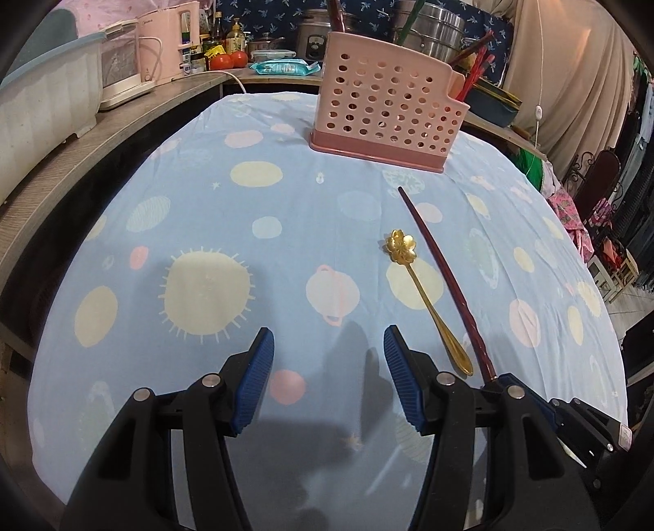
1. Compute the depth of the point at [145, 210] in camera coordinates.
7.2 inches
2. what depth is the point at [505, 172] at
15.0 inches
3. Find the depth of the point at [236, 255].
6.6 inches
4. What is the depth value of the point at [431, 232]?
8.4 inches
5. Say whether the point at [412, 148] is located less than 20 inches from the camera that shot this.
yes
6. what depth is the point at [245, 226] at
7.3 inches
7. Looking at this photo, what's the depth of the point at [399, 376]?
3.8 inches
